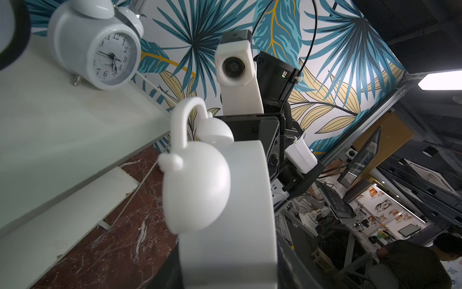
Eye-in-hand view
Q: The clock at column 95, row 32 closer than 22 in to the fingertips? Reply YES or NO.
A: YES
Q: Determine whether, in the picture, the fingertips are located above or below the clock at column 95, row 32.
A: below
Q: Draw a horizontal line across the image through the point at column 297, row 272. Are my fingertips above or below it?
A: above
